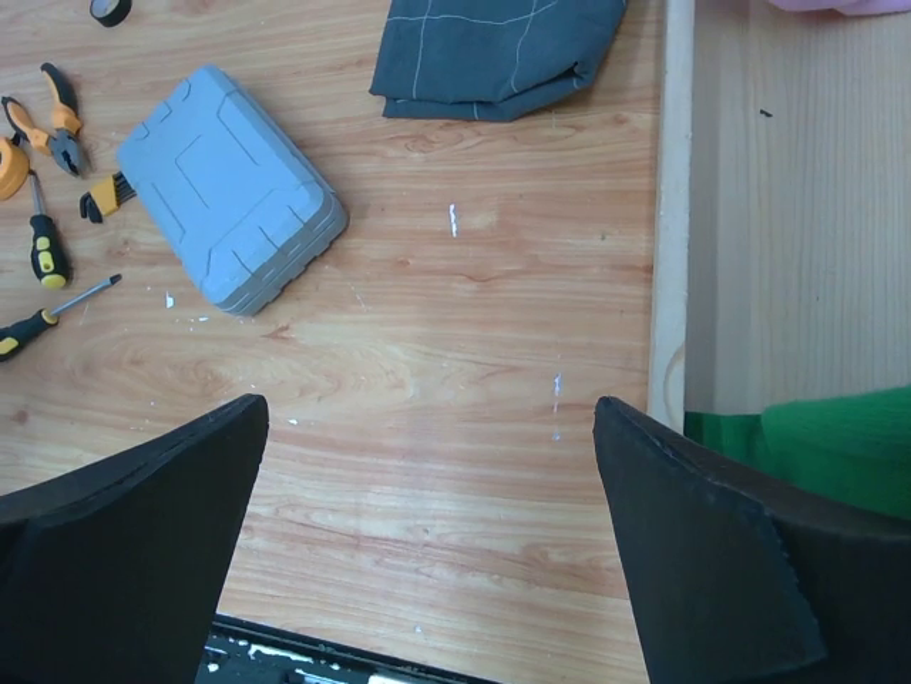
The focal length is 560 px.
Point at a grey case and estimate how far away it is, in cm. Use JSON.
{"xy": [245, 210], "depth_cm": 40.3}
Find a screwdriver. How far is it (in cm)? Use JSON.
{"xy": [20, 334], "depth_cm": 48.5}
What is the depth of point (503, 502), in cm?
34.7
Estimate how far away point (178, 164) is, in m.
0.435
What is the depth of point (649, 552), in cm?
11.0
